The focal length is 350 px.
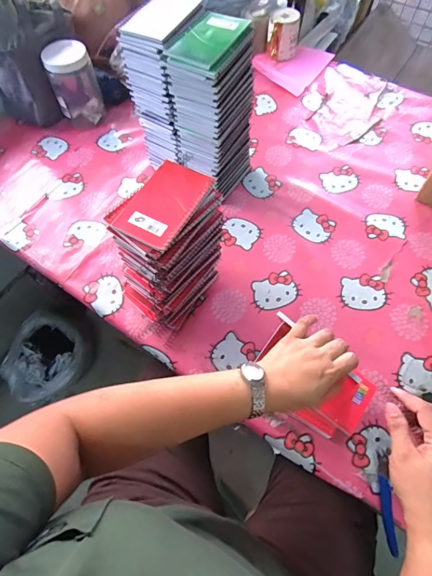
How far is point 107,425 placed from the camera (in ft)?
1.099

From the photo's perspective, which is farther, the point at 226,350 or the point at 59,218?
the point at 59,218

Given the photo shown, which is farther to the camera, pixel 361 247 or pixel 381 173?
pixel 381 173

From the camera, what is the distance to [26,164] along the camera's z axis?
0.808 metres

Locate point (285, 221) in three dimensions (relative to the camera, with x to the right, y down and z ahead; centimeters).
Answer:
(14.1, -13.6, 71.3)

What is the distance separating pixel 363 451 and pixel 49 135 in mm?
940

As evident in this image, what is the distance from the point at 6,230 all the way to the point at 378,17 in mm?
1668

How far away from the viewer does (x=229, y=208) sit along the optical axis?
28.76 inches

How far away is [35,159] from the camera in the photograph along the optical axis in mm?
812

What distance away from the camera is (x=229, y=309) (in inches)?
24.57

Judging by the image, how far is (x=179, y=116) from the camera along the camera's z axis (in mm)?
606

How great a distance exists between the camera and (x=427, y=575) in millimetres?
328

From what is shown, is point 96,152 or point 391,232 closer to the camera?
point 391,232

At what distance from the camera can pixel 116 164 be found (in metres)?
0.789

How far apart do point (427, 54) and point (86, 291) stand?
1705 millimetres

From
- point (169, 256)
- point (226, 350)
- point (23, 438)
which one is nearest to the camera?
point (23, 438)

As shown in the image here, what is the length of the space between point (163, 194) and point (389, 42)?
5.086ft

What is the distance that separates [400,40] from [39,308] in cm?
181.0

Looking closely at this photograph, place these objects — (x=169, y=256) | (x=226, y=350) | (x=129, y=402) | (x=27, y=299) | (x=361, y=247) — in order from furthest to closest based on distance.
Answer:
(x=27, y=299) > (x=361, y=247) > (x=226, y=350) > (x=169, y=256) > (x=129, y=402)

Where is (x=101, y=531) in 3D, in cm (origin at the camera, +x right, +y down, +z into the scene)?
(-8.0, 17.0, 24.4)

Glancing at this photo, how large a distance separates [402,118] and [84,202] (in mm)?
769

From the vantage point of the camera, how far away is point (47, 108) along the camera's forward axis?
31.94 inches

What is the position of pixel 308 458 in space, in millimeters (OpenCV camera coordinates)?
(135, 249, 509)
